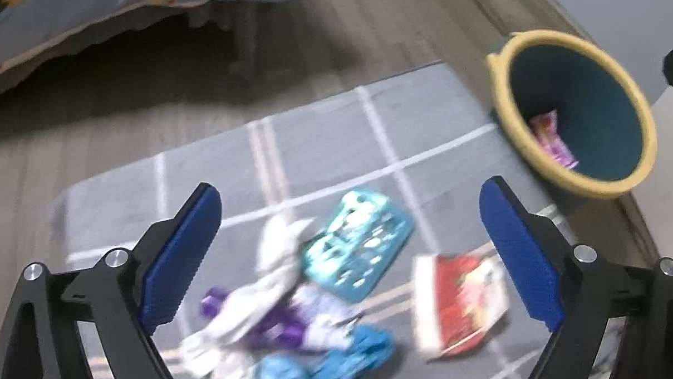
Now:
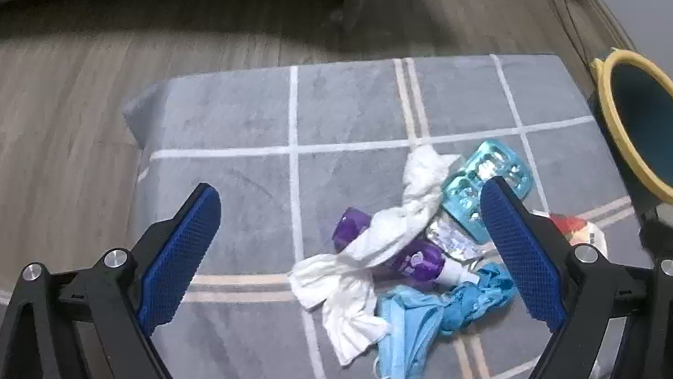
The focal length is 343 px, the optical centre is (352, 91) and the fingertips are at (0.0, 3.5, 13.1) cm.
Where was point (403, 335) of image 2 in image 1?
out of view
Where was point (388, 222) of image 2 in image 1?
[241, 300]
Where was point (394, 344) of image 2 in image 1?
out of view
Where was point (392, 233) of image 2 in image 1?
[244, 311]
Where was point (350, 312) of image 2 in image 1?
out of view
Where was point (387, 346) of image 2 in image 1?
out of view
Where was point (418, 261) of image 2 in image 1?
[278, 333]
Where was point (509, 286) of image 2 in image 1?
[378, 350]
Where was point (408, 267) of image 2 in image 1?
[270, 339]
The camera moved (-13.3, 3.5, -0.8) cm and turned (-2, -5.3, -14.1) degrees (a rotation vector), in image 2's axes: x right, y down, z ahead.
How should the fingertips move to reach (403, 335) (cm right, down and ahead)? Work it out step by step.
In image 1: out of view, so can't triangulate
Depth by eye ≈ 19.6 cm
Right of the camera ≈ 3.6 cm
Down from the camera ≈ 17.3 cm
From the fingertips = (right, down, depth) - fingertips = (3.6, 17.3, 19.6) - (0.0, 3.5, 13.1) = (3.6, 13.8, 6.5) cm
Between the fingers? no
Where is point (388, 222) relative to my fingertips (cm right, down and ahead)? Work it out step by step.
In image 1: (241, 300)
Lens distortion: too large to triangulate
Depth by eye ≈ 24.3 cm
Right of the camera ≈ 2.7 cm
Down from the camera ≈ 9.8 cm
From the fingertips = (right, down, depth) - fingertips = (2.7, 9.8, 24.3) - (0.0, 3.5, 13.1) = (2.7, 6.3, 11.2) cm
Between the fingers? no
